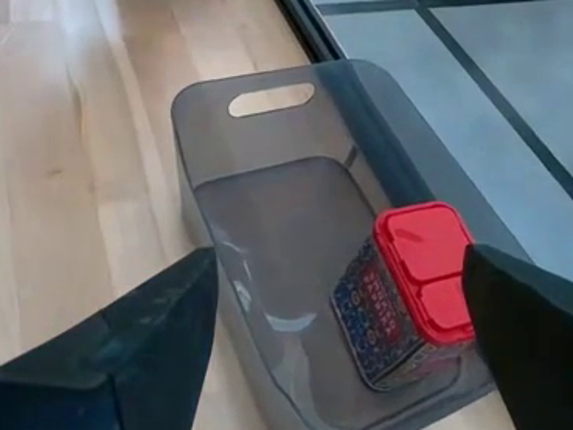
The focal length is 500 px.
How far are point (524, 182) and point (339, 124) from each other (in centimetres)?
148.3

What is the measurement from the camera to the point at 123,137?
1.128 ft

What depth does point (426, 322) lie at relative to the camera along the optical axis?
21.5 centimetres

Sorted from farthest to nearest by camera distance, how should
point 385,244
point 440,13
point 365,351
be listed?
1. point 440,13
2. point 365,351
3. point 385,244

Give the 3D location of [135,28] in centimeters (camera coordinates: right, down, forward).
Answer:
(-12.5, -15.5, 41.1)

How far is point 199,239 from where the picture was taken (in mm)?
287

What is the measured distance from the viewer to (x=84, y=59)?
38.0 centimetres

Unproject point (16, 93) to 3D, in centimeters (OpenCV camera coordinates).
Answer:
(-18.9, -8.5, 34.8)

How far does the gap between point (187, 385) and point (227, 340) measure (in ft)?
0.648

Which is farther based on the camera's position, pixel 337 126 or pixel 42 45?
pixel 42 45

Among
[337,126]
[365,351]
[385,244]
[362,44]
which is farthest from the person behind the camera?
[362,44]

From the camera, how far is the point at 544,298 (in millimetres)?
78

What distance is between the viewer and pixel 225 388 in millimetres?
266

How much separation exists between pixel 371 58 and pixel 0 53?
163.2 centimetres

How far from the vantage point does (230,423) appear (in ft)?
0.843

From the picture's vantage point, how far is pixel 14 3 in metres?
0.401

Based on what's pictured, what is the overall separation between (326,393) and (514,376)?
0.648 feet

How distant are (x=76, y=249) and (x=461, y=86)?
5.947 feet

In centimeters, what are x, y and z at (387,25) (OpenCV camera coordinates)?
(40.6, -76.2, 199.3)

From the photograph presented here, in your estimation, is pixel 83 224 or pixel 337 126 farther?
pixel 337 126

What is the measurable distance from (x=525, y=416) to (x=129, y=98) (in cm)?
34.2

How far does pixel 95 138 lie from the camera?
33.9cm

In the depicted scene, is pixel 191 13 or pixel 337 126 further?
pixel 191 13
